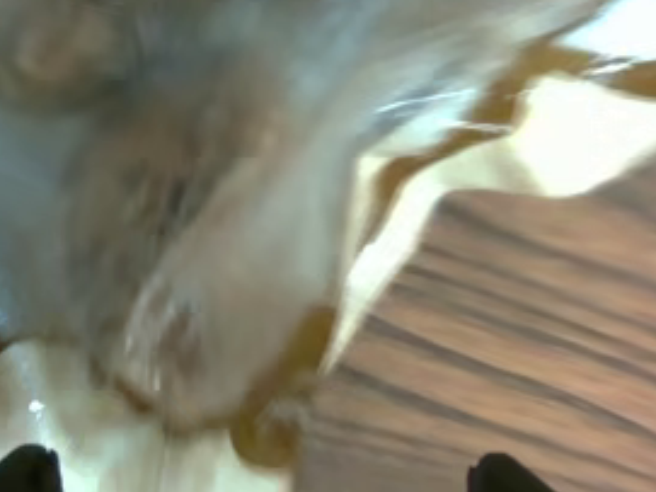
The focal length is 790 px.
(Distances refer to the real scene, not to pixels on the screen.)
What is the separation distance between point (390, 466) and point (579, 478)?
0.122 feet

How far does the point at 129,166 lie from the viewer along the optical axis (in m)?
0.113

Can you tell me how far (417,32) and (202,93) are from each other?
0.107 feet

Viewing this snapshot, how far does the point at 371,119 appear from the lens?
118 mm

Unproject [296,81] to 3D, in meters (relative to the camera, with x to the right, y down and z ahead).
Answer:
(-0.005, -0.024, 0.113)

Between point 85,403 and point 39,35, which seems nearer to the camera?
point 39,35

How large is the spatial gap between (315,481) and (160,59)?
0.076 metres

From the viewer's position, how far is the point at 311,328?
128 mm

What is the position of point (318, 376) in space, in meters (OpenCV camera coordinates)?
(-0.002, 0.021, 0.131)

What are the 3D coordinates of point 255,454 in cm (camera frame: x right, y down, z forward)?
(-1.2, 3.5, 13.4)

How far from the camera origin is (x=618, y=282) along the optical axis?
138 mm

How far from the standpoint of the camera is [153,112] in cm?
11.1

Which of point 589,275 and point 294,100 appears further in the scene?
point 589,275

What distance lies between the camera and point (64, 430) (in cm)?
12.5

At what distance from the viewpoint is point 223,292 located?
0.122m

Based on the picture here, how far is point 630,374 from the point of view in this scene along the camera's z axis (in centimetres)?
14.5

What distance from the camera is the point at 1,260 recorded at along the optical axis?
114 mm

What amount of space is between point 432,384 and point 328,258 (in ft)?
0.101

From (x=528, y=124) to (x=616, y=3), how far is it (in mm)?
22
